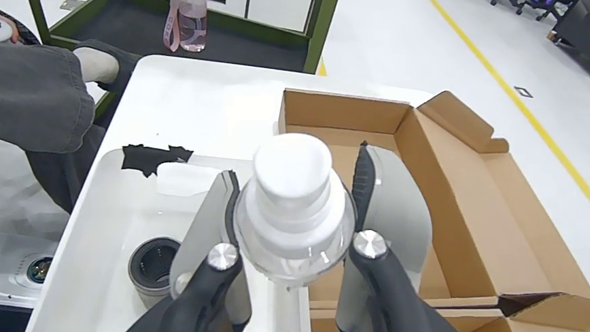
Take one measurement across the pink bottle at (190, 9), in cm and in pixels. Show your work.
True size ≈ 10.1 cm
Edge pixels: (169, 8), (206, 11)
Apparent size = √((206 − 169)² + (11 − 8)²) = 37 px
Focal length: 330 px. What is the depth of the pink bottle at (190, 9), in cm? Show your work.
Depth = focal length × true size / apparent size = 330 × 10.1 / 37 = 90.1 cm
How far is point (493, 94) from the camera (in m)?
2.137
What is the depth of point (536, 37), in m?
3.286
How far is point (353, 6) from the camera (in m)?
2.557
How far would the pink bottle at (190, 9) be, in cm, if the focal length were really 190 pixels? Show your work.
Depth = focal length × true size / apparent size = 190 × 10.1 / 37 = 51.9 cm
